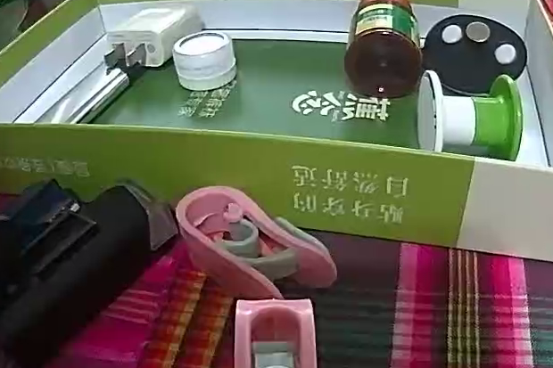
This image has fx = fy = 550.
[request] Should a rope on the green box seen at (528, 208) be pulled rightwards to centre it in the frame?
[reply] no
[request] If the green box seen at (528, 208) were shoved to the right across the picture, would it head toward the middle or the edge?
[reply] the edge
